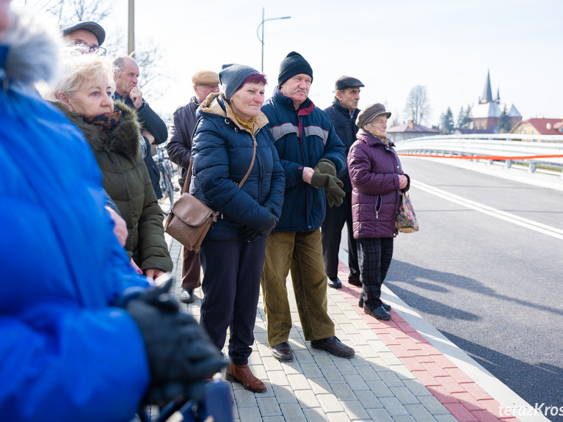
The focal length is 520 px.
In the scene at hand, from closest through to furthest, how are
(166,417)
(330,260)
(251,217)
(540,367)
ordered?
(166,417)
(251,217)
(540,367)
(330,260)

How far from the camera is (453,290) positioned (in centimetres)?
603

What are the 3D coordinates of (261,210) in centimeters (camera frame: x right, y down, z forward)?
(-13, -1, 349)

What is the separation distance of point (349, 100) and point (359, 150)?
1126 millimetres

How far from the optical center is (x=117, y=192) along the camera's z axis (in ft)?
8.09

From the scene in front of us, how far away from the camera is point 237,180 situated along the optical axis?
11.6ft

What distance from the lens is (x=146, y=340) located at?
39.5 inches

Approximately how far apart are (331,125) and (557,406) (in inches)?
111

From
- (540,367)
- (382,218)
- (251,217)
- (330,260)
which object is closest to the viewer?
(251,217)

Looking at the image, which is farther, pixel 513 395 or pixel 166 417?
pixel 513 395

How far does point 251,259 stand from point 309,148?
1.25m

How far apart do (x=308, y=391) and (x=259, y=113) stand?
201cm

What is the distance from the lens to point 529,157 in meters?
16.8

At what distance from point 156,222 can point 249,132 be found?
3.90ft

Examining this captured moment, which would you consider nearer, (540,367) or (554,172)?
(540,367)

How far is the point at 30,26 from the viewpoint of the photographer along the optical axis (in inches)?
40.9

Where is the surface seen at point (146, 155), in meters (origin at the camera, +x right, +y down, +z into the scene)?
(-1.08, -0.45, 4.15)

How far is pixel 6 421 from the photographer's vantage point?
86 cm

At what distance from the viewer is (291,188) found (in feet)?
14.3

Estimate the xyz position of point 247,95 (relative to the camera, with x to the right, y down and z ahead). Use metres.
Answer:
(-0.23, -0.79, 3.52)

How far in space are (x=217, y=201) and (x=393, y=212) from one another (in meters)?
2.21

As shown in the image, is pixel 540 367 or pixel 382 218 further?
pixel 382 218

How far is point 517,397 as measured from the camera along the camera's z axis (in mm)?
3586
